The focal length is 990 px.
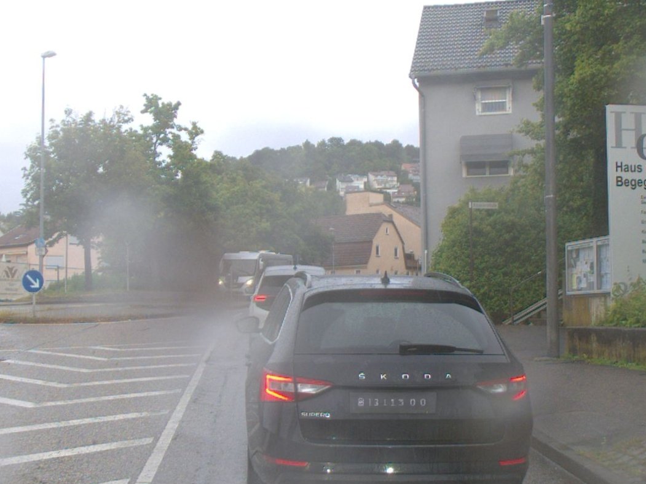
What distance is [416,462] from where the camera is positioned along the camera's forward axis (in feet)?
16.9

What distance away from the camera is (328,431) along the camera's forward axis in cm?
522

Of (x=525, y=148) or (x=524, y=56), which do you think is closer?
(x=524, y=56)

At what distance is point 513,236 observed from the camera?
2494 cm

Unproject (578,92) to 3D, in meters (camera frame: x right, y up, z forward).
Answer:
(4.55, 2.54, 17.71)

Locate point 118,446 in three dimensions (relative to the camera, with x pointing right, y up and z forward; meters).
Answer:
(-1.77, -1.69, 8.58)

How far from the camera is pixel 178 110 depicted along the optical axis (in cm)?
5542

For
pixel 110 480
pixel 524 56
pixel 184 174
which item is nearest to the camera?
pixel 110 480

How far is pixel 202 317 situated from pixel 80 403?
1778 centimetres

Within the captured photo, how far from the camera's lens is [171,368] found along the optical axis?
1509cm

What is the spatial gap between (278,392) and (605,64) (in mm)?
14403

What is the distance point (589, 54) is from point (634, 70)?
5.64 ft

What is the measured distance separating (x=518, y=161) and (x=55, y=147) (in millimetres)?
22037

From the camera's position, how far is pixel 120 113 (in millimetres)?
47629

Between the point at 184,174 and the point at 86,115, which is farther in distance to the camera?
the point at 184,174

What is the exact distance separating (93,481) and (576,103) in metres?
13.8

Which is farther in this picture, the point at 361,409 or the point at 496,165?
the point at 496,165

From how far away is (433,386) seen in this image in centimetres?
519

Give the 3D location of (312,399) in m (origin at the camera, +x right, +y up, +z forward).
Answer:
(-0.06, -0.80, 5.26)

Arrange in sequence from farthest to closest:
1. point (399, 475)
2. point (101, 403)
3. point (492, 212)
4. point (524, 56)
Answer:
1. point (492, 212)
2. point (524, 56)
3. point (101, 403)
4. point (399, 475)

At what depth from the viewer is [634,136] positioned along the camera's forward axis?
1560 centimetres

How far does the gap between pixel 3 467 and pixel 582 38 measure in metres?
14.7

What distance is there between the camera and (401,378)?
208 inches
